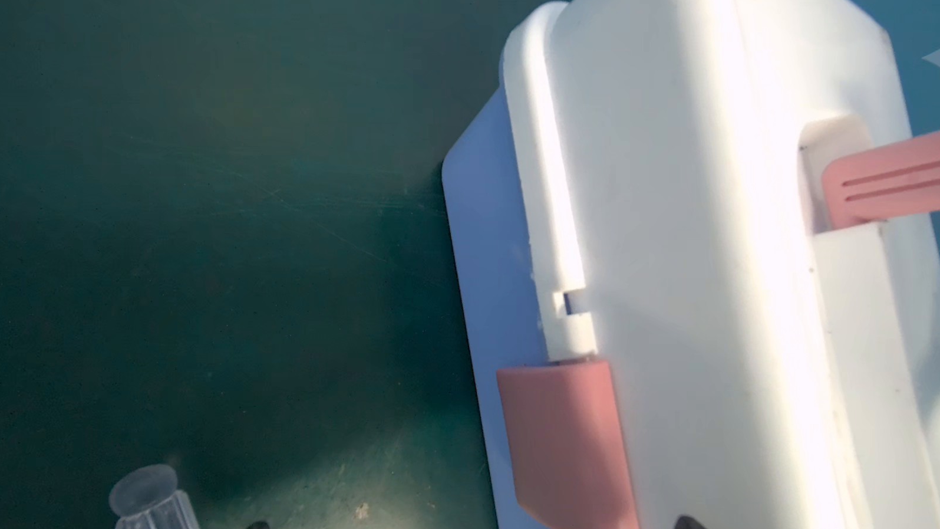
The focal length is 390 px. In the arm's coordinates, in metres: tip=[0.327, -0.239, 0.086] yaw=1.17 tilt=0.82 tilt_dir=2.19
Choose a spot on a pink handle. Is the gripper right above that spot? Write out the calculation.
Pink handle: pixel (874, 178)
Spot straight below the gripper: (377, 473)
Offset right in the image ~ 0.100 m
Offset up in the image ~ 0.085 m
Image right, in the arm's axes = (cos(yaw), sin(yaw)) = (cos(1.17), sin(1.17)) = (0.390, 0.921)
Image up, in the arm's axes = (-sin(yaw), cos(yaw)) = (-0.921, 0.390)
Move = offset right * image right + offset up * image up = 0.100 * (0.390, 0.921) + 0.085 * (-0.921, 0.390) = (-0.039, 0.125) m
Target = tip + move = (0.327, -0.239) + (-0.039, 0.125) = (0.288, -0.114) m
Length of the move = sqrt((-0.039)**2 + 0.125**2) = 0.131 m
Lined up (within 0.02 m)? 0.131 >= 0.02, so no
